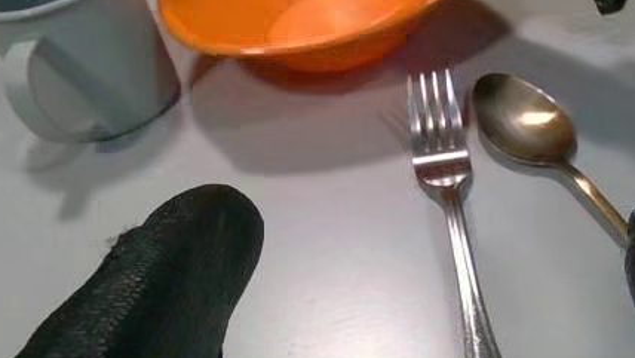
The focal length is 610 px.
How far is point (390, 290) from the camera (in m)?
0.23
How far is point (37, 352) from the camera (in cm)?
6.1
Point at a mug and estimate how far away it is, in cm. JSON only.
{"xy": [64, 14], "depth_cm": 27.3}
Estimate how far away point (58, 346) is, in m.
0.06
